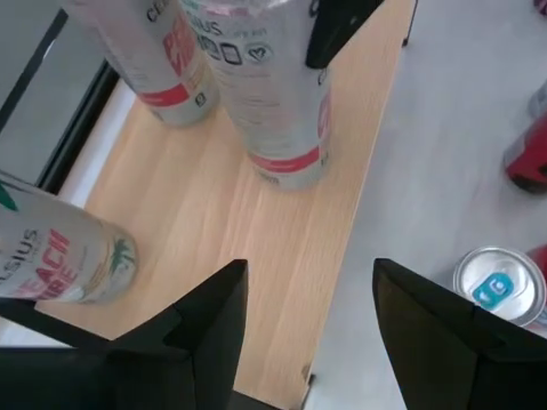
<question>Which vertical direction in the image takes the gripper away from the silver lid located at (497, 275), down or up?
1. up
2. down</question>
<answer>1.</answer>
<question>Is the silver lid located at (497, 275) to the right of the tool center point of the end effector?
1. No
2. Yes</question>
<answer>2.</answer>
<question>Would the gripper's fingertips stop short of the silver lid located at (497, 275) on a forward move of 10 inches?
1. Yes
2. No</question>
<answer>2.</answer>
